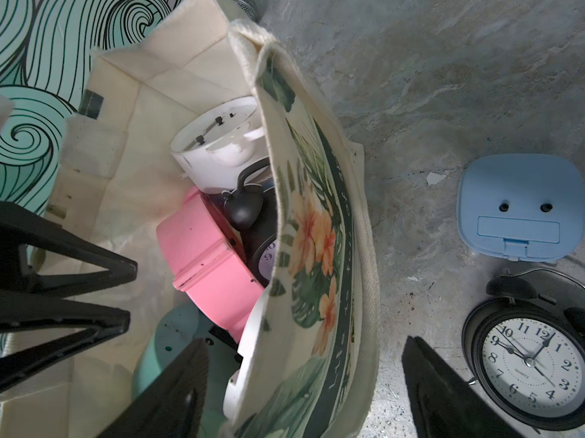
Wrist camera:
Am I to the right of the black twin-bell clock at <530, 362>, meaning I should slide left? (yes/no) No
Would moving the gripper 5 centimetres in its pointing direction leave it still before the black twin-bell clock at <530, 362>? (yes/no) Yes
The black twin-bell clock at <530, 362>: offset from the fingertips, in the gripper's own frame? Right: 19.4 centimetres; down: 12.3 centimetres; forward: 8.0 centimetres
